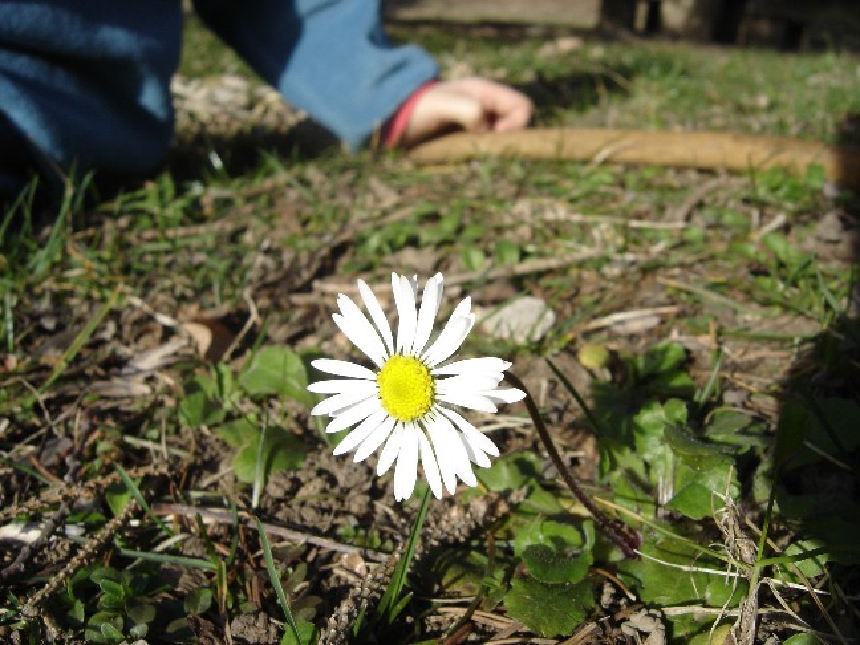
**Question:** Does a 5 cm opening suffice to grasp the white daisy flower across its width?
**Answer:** yes

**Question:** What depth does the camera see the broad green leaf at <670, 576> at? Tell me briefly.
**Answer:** The broad green leaf at <670, 576> sits about 13.6 cm away.

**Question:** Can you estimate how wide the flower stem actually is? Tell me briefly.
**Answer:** About 0.1 cm.

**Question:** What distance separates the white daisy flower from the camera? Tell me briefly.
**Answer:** 12.9 cm or so.

